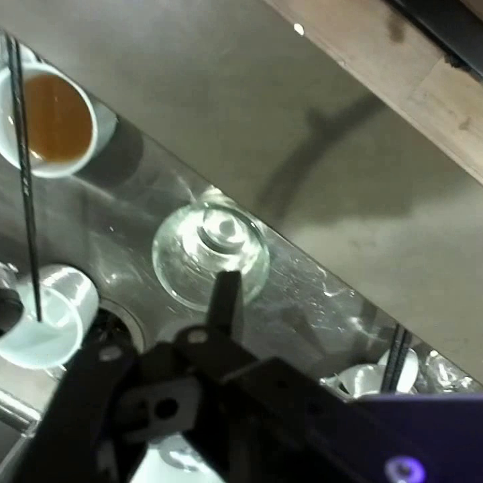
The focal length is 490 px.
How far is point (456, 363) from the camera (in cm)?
31.4
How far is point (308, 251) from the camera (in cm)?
29.2
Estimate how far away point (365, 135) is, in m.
0.270
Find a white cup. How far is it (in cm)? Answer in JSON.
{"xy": [39, 344], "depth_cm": 48.2}
